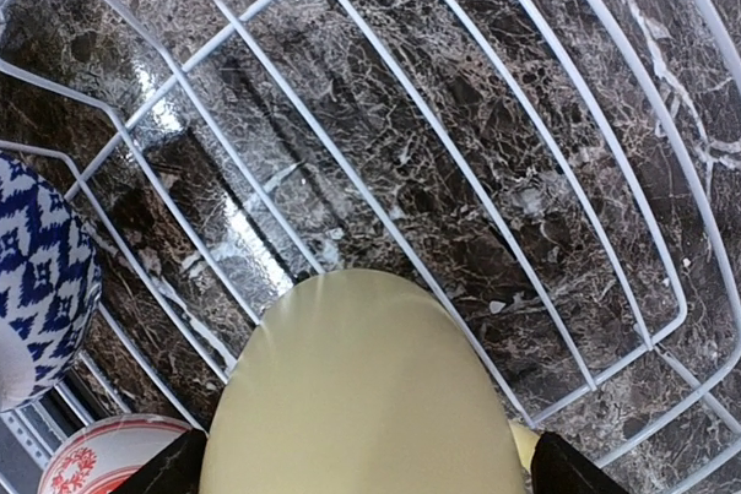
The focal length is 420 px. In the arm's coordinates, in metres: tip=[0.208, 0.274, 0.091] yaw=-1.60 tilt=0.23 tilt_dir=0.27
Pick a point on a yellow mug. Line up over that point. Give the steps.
Yellow mug: at (357, 406)
Where the gripper would land: (385, 330)
Gap right in the picture ≈ -0.001 m
Gap up in the picture ≈ 0.027 m (measured in the arm's xy plane; from this camera angle, the point appears below the landing spot)
Picture right, in the arm's axes = (cos(yaw), sin(yaw)) = (cos(-1.60), sin(-1.60)) = (-0.029, -1.000)
Picture up, in the arm's axes = (-sin(yaw), cos(yaw)) = (1.000, -0.029)
Move = gap right × picture right + gap up × picture up = -0.001 × (-0.029, -1.000) + 0.027 × (1.000, -0.029) = (0.027, 0.000) m
Goal = tip + move = (0.208, 0.274) + (0.027, 0.000) = (0.235, 0.274) m
Distance to move = √(0.027² + 0.000²) = 0.027 m
Lined up before moving (within 0.02 m)? 0.027 ≥ 0.02, so no
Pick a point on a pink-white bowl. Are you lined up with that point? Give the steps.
Pink-white bowl: at (99, 473)
Where the gripper would land: (385, 330)
Gap right in the picture ≈ -0.105 m
Gap up in the picture ≈ -0.039 m
Picture right, in the arm's axes = (cos(yaw), sin(yaw)) = (cos(-1.60), sin(-1.60)) = (-0.029, -1.000)
Picture up, in the arm's axes = (-sin(yaw), cos(yaw)) = (1.000, -0.029)
Move = gap right × picture right + gap up × picture up = -0.105 × (-0.029, -1.000) + (-0.039) × (1.000, -0.029) = (-0.036, 0.106) m
Goal = tip + move = (0.208, 0.274) + (-0.036, 0.106) = (0.172, 0.380) m
Distance to move = √((-0.036)² + 0.106²) = 0.112 m
Lined up (within 0.02 m)? 0.112 ≥ 0.02, so no
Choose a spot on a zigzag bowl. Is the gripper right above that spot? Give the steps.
Zigzag bowl: at (32, 271)
Where the gripper would land: (385, 330)
Gap right in the picture ≈ -0.102 m
Gap up in the picture ≈ 0.043 m
Picture right, in the arm's axes = (cos(yaw), sin(yaw)) = (cos(-1.60), sin(-1.60)) = (-0.029, -1.000)
Picture up, in the arm's axes = (-sin(yaw), cos(yaw)) = (1.000, -0.029)
Move = gap right × picture right + gap up × picture up = -0.102 × (-0.029, -1.000) + 0.043 × (1.000, -0.029) = (0.046, 0.101) m
Goal = tip + move = (0.208, 0.274) + (0.046, 0.101) = (0.254, 0.375) m
Distance to move = √(0.046² + 0.101²) = 0.111 m
Lined up (within 0.02 m)? 0.111 ≥ 0.02, so no
